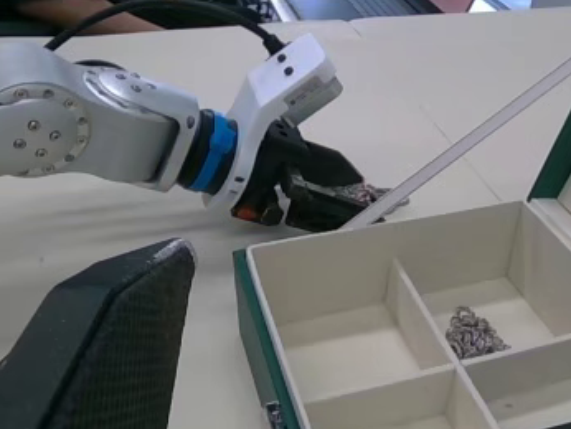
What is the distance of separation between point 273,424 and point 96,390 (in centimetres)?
18.1

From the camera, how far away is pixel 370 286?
34.4 cm

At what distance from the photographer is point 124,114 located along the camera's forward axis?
0.336 meters

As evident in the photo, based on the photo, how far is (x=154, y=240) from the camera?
0.408m

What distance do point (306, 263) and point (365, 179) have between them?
0.145 metres

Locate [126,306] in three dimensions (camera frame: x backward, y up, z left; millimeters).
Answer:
(-77, -11, 18)

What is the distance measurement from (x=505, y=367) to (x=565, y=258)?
68 mm

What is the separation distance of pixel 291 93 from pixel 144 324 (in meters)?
0.289

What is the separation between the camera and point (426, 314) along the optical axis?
0.308 meters

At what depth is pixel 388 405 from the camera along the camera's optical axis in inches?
11.05

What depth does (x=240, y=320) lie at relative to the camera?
0.334 meters

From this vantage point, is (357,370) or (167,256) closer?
(167,256)

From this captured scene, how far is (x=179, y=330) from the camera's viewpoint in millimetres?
99

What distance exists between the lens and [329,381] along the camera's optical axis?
0.315 m

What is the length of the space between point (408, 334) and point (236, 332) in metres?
0.090

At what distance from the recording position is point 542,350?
0.953ft

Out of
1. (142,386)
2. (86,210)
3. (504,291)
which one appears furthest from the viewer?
(86,210)

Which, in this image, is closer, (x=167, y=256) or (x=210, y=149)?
(x=167, y=256)

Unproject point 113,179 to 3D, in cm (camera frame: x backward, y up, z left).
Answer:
(-35.9, 1.9, 9.1)

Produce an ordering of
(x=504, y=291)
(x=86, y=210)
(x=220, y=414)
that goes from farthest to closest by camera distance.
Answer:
(x=86, y=210), (x=504, y=291), (x=220, y=414)

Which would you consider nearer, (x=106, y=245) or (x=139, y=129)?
(x=139, y=129)

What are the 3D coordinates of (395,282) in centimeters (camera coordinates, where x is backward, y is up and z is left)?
(-33.7, -3.6, -5.8)
